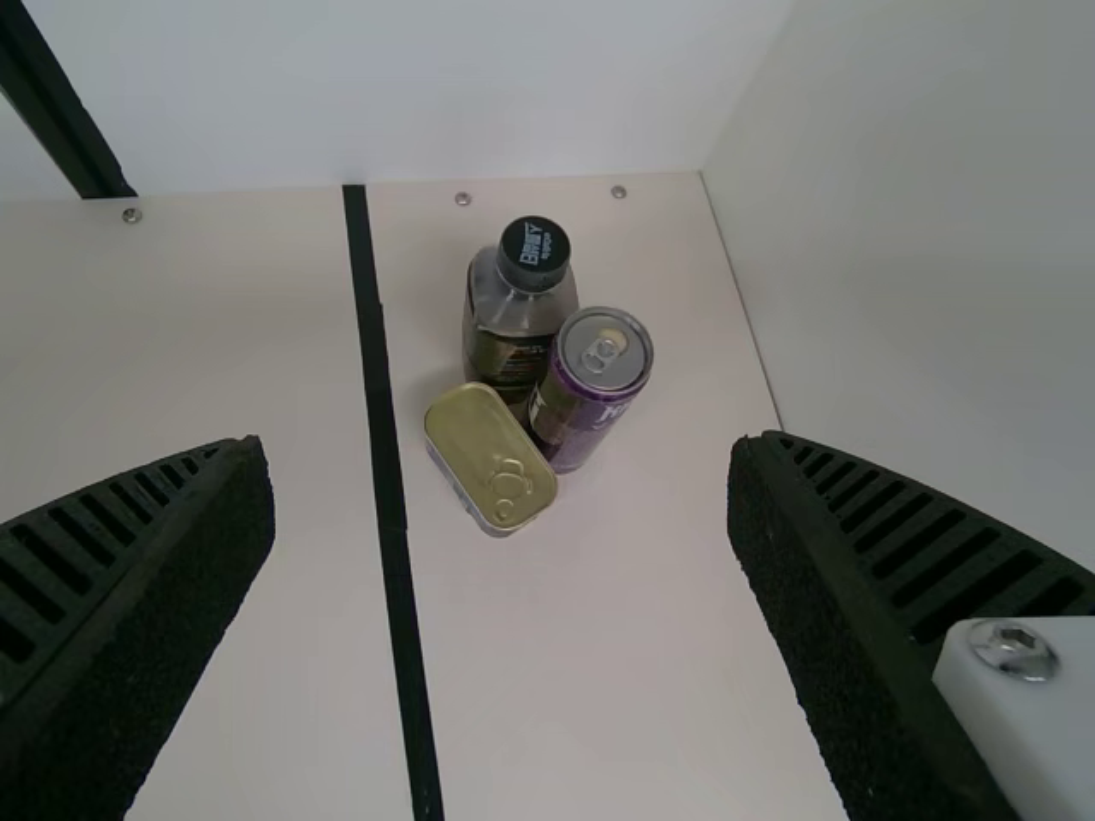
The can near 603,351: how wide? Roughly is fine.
52 millimetres.
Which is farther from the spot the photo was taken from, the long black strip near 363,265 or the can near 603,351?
The long black strip.
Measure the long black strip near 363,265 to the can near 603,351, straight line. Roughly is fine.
254 millimetres.
